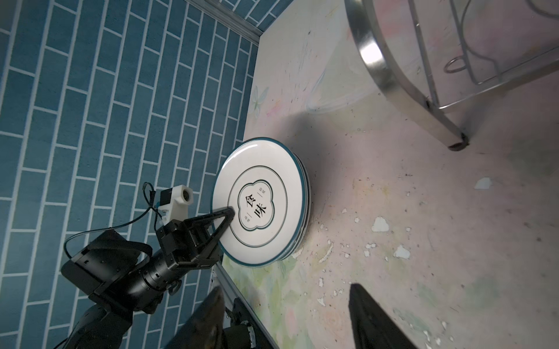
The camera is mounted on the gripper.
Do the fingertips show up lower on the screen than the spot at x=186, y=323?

No

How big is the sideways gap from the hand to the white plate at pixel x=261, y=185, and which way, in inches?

Left by 1.4 inches

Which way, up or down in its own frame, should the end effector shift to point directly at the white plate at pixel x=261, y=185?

Down

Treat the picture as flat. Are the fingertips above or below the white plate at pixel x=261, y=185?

Below

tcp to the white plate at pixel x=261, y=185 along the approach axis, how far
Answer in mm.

Roughly 216 millimetres

